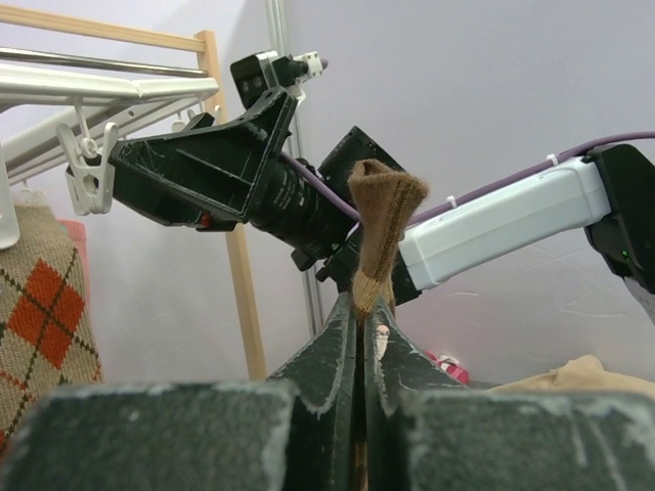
Q1. Check whether the spot at [559, 323] lies at a greater depth than the spot at [189, 75].
A1. yes

Q2. Of the spot at [309, 98] and the spot at [307, 215], which one is farther from the camera?
A2. spot at [309, 98]

Q3. depth of the spot at [17, 348]
[m] Digits only.
A3. 0.210

Q4. i need the depth for the spot at [282, 198]
[m] Digits only.
A4. 0.355

Q5. How much is the distance from the spot at [189, 75] to the spot at [17, 348], in m? Digits only.
A5. 0.381

Q6. what's the real distance the spot at [309, 98] to the spot at [282, 198]
[m] Digits only.
A6. 0.679

Q7. Please report the distance between the lens and the spot at [504, 205]. [m] Digits only.
A7. 0.361

Q8. I want to know how far the spot at [307, 215] is from the spot at [504, 205]. [m] Digits only.
A8. 0.166

